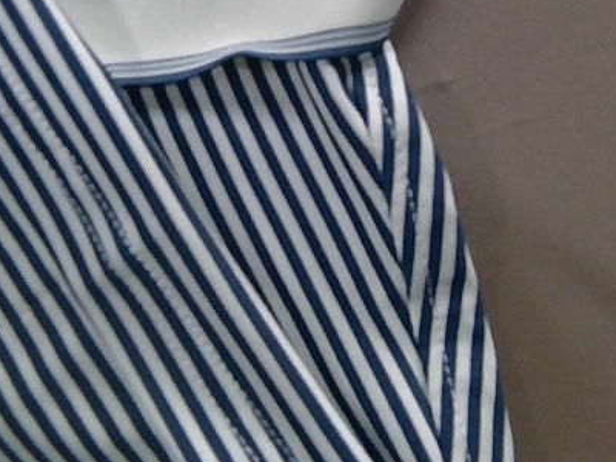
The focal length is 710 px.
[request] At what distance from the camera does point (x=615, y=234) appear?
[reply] Point (x=615, y=234) appears at a camera distance of 168 millimetres.
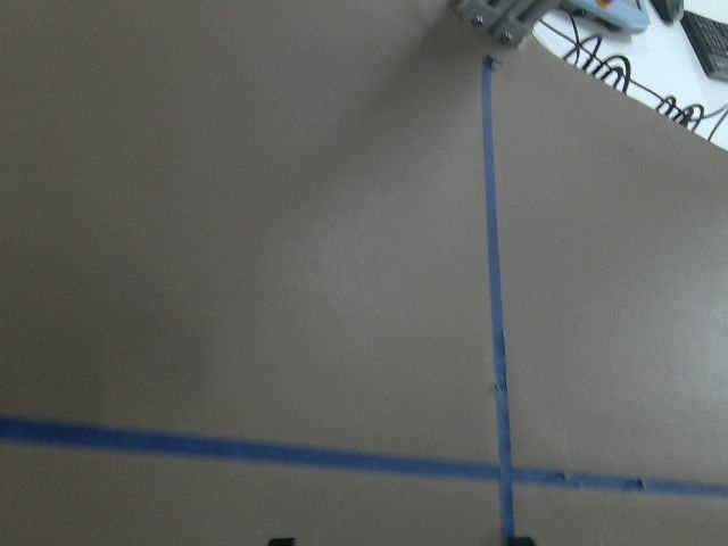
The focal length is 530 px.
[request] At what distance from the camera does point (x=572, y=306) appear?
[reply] Point (x=572, y=306) appears at a camera distance of 401 millimetres.
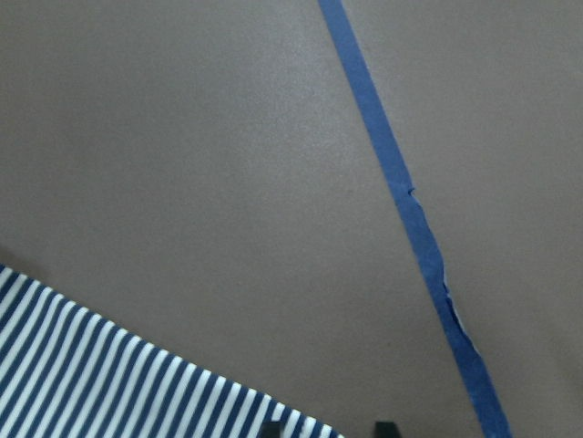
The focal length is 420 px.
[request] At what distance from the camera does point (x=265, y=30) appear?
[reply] Point (x=265, y=30) appears at a camera distance of 197 millimetres.
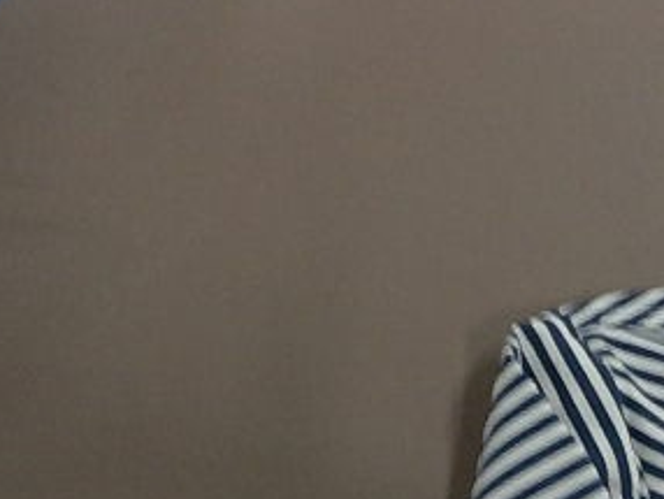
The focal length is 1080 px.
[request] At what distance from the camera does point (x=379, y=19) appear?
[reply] Point (x=379, y=19) appears at a camera distance of 348 millimetres.
